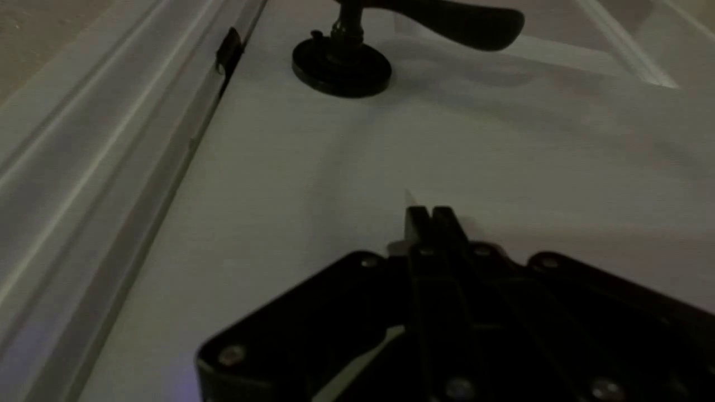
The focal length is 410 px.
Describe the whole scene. A dark gripper points up from the bottom of the photo towards a pale door in dim light. A dark lever handle on a round base is mounted on the door near the top. A pale moulded frame runs along the left side, with a small dark metal piece at the door's edge.
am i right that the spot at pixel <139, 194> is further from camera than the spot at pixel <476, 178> No.
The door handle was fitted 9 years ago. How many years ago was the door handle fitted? The door handle was fitted 9 years ago.
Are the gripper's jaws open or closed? The gripper's jaws are closed.
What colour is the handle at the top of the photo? Black or very dark
